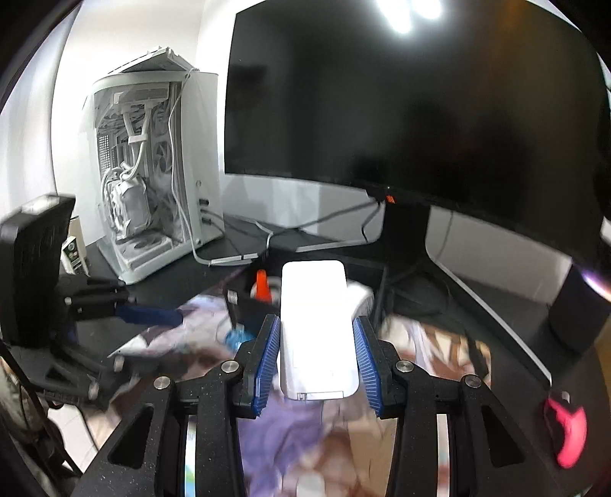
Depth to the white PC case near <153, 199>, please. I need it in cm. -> 47.0 cm
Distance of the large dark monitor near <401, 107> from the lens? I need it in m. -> 0.211 m
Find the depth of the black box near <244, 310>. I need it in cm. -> 25.3 cm
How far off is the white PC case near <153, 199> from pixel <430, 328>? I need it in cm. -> 65.3 cm
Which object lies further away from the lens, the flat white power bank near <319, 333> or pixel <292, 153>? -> Pixel <292, 153>
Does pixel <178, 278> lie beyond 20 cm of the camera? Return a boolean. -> True
